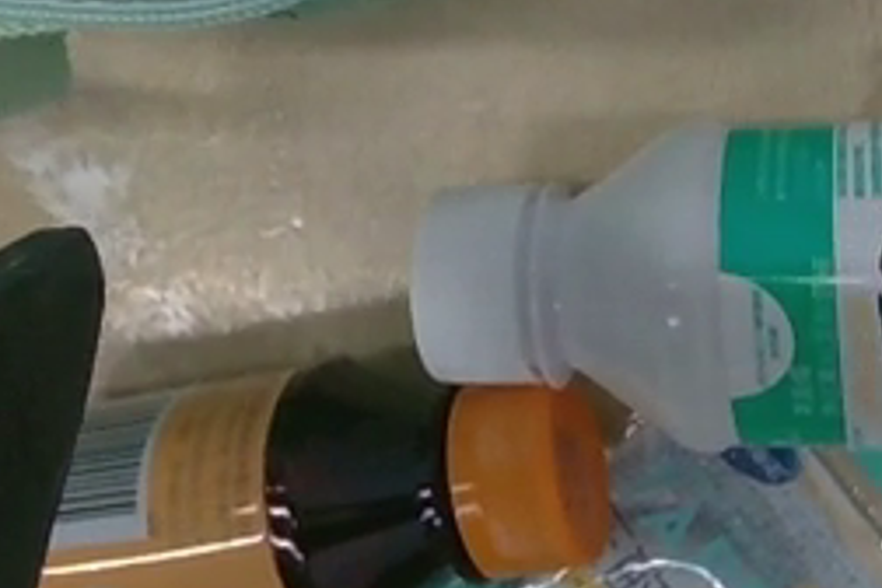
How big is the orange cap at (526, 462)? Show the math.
Physical span ≈ 2.6 cm
Opposite edges: (518, 387), (538, 572)
Apparent span = sqrt((538 - 518)^2 + (572 - 387)^2) = 186 px
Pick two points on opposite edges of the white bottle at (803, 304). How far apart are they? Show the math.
Physical span ≈ 4.1 cm
Opposite edges: (797, 127), (808, 442)
Apparent span = sqrt((808 - 797)^2 + (442 - 127)^2) = 315 px
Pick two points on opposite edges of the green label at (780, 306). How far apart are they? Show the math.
Physical span ≈ 4.0 cm
Opposite edges: (774, 132), (786, 443)
Apparent span = sqrt((786 - 774)^2 + (443 - 132)^2) = 311 px
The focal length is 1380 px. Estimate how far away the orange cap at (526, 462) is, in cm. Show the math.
Depth = focal length * physical span / apparent span = 1380 * 2.6 / 186 = 19.3 cm
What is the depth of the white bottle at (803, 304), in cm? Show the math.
Depth = focal length * physical span / apparent span = 1380 * 4.1 / 315 = 18.0 cm
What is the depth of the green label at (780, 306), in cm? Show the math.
Depth = focal length * physical span / apparent span = 1380 * 4.0 / 311 = 17.7 cm
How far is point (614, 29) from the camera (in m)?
0.217
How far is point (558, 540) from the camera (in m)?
0.194
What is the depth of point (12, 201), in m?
0.252
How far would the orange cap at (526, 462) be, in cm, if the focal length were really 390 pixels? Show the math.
Depth = focal length * physical span / apparent span = 390 * 2.6 / 186 = 5.5 cm
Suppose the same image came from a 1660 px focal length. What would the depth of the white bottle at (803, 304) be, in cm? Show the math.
Depth = focal length * physical span / apparent span = 1660 * 4.1 / 315 = 21.6 cm
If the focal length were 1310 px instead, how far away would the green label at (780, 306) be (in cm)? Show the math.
Depth = focal length * physical span / apparent span = 1310 * 4.0 / 311 = 16.8 cm
